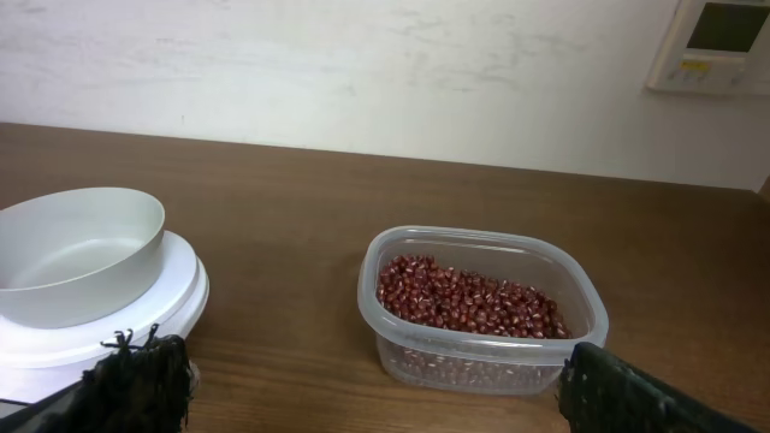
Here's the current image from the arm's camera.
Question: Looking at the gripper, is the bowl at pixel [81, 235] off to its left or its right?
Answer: left

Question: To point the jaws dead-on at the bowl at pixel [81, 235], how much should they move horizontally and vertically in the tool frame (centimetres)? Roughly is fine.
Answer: left: 24; down: 7

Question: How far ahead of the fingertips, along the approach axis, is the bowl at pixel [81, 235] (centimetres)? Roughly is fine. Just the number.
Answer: 20

